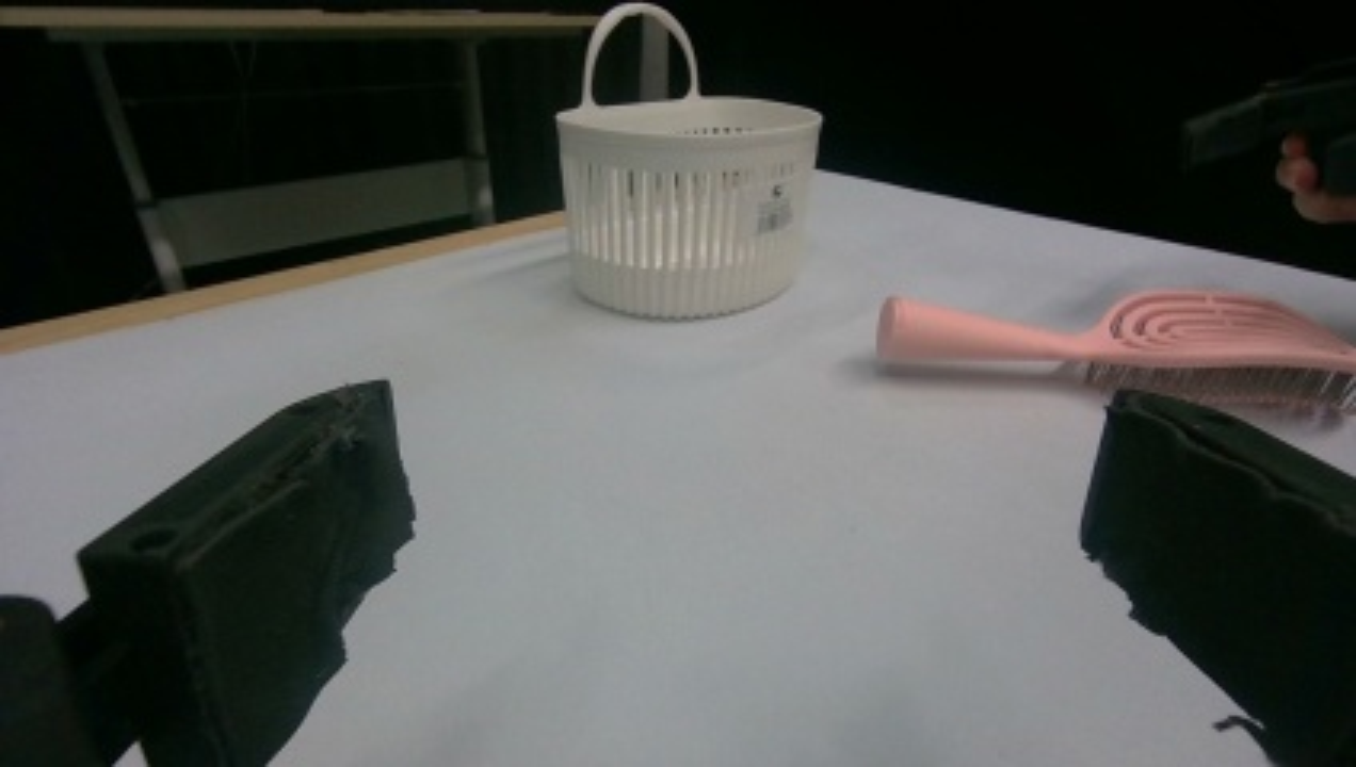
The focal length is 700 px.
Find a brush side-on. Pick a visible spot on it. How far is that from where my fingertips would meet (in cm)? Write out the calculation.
Where the fingertips would meet: at (736, 430), depth ~ 11.4 cm
Brush side-on: at (1124, 340), depth ~ 32.3 cm
Ahead = object depth - fingertip depth = 32.3 - 11.4 = 20.9 cm
Right of the fingertips ~ 19.9 cm
Down from the fingertips ~ -2.8 cm
Distance = sqrt(ahead**2 + right**2 + down**2) = sqrt(20.9**2 + 19.9**2 + (-2.8)**2) = 29.0 cm
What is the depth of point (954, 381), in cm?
33.9
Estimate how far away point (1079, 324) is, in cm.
40.2
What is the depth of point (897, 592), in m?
0.217
